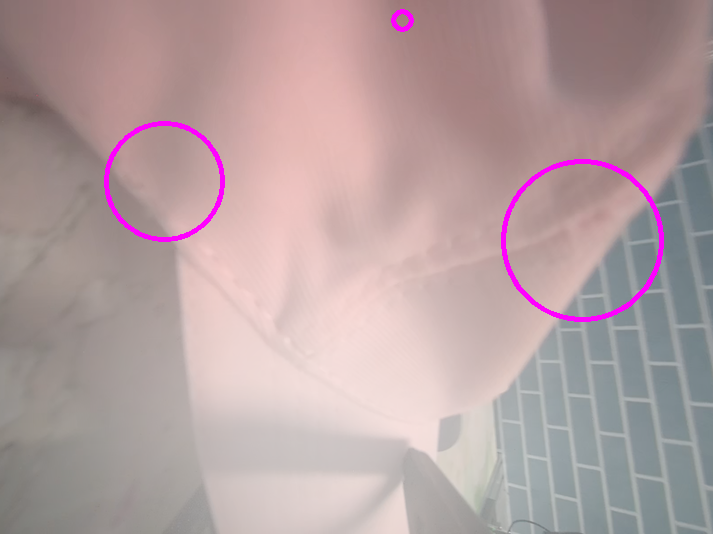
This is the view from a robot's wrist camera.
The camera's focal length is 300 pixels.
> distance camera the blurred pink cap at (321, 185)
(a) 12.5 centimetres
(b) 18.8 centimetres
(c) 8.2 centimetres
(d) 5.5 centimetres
d
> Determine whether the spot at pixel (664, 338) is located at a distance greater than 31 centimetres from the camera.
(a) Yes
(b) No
a
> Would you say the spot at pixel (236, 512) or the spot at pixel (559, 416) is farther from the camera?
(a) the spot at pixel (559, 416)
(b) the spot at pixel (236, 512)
a
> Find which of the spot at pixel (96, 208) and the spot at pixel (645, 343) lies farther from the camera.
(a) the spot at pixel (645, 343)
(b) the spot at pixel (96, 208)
a
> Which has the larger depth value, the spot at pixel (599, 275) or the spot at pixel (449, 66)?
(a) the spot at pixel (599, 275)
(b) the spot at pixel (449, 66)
a
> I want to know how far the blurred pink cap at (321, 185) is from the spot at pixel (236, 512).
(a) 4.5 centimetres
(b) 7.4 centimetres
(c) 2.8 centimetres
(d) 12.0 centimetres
b
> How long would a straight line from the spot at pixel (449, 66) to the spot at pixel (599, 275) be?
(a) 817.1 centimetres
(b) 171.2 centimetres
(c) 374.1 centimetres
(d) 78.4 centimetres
d
